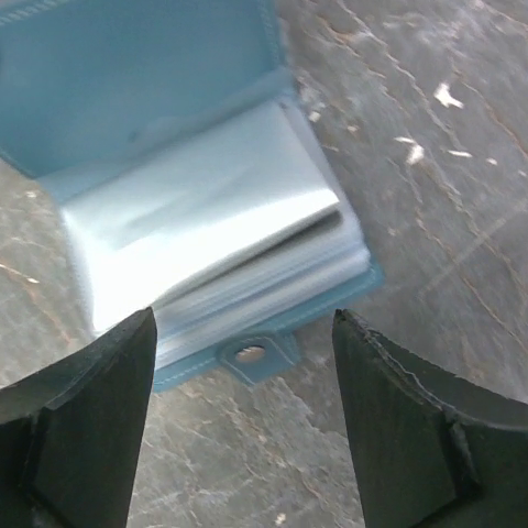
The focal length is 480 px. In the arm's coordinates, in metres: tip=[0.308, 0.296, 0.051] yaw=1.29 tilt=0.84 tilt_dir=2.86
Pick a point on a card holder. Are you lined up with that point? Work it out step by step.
Card holder: pixel (135, 107)
Spot straight below the gripper: (243, 309)
Offset right in the picture ≈ -0.037 m
Offset up in the picture ≈ 0.070 m
Picture right, in the arm's axes = (cos(yaw), sin(yaw)) = (cos(1.29), sin(1.29)) = (0.277, 0.961)
Picture up, in the arm's axes = (-sin(yaw), cos(yaw)) = (-0.961, 0.277)
Move = offset right × picture right + offset up × picture up = -0.037 × (0.277, 0.961) + 0.070 × (-0.961, 0.277) = (-0.078, -0.016) m
Target = tip + move = (0.308, 0.296) + (-0.078, -0.016) = (0.230, 0.280) m
Length of the move = √((-0.078)² + (-0.016)²) = 0.080 m
Lined up (within 0.02 m)? 0.080 ≥ 0.02, so no
